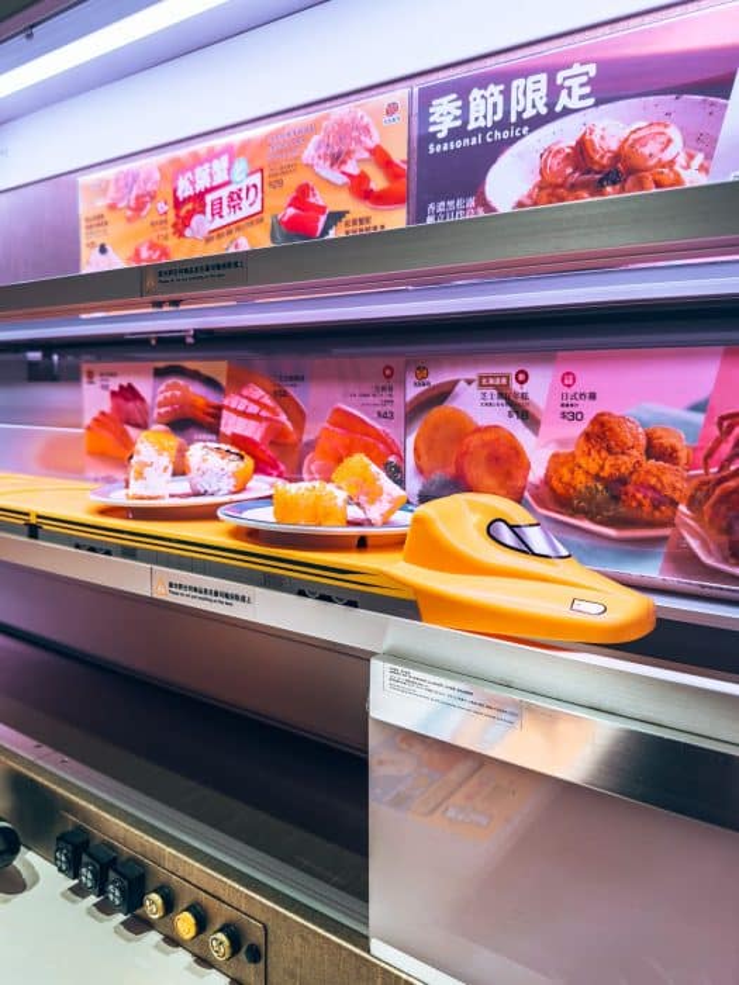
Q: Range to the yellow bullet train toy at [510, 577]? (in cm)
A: 69.3
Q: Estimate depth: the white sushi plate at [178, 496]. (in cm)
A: 93.3
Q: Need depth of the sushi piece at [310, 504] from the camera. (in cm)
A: 80.0
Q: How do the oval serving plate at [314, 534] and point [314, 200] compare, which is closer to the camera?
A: oval serving plate at [314, 534]
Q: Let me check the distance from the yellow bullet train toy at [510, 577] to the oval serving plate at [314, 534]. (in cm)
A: 17.2
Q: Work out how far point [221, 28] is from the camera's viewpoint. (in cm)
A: 107.7
